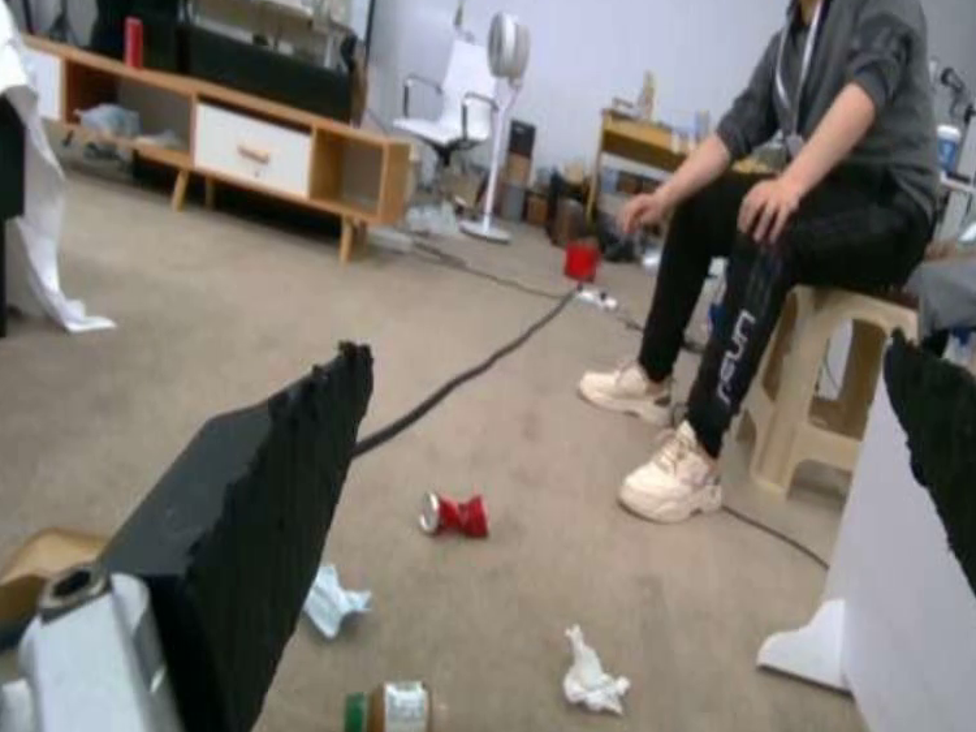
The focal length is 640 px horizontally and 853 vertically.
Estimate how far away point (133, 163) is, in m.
2.78
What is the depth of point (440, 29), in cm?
531.7
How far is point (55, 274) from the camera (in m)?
1.32
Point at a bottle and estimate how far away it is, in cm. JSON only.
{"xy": [388, 719], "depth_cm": 67.0}
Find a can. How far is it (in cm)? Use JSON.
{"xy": [454, 516], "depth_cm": 107.2}
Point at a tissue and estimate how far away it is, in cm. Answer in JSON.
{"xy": [595, 679], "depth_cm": 83.8}
